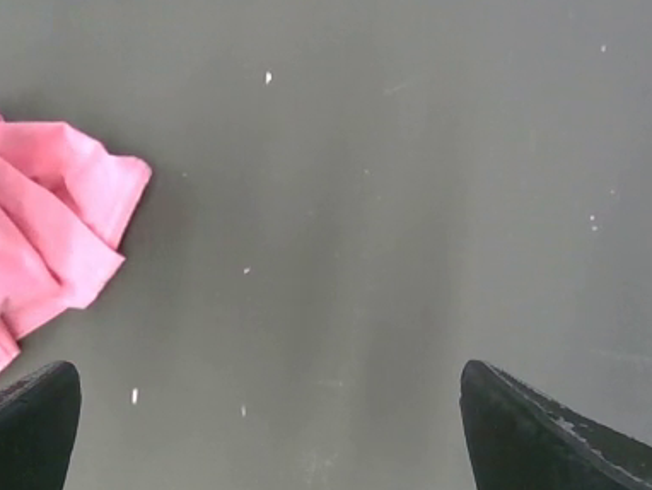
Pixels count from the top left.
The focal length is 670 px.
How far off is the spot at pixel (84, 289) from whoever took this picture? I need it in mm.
358 mm
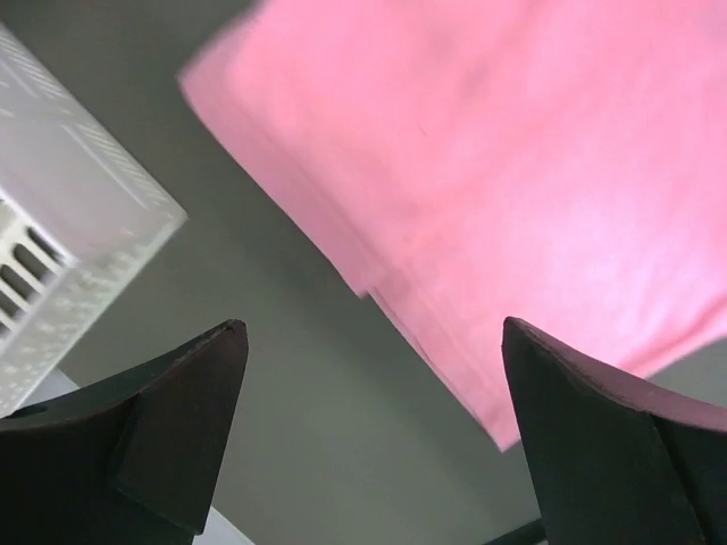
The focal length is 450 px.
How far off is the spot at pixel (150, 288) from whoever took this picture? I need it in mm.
297 mm
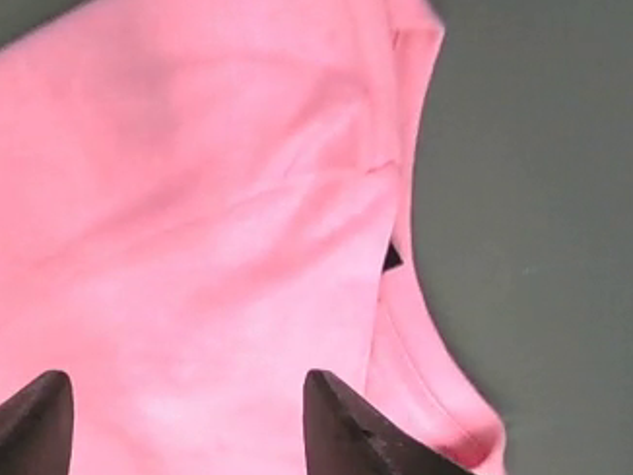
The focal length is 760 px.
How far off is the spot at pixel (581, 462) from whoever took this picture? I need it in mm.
283 mm
